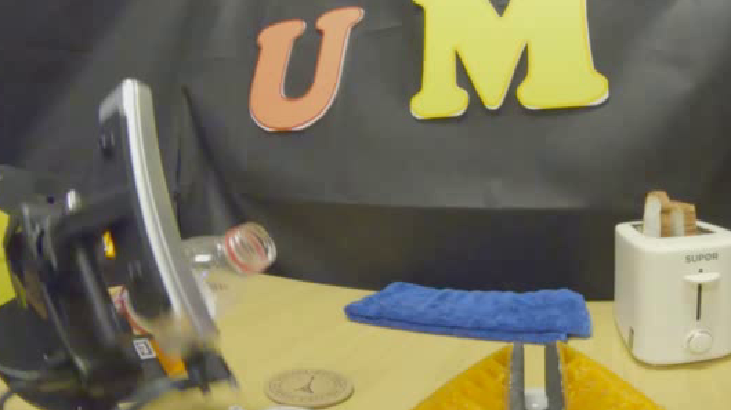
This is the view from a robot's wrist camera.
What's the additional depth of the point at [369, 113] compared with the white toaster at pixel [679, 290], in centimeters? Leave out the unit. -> 50.7
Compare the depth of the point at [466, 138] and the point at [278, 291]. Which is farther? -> point at [278, 291]
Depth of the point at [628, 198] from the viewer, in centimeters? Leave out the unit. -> 56.7
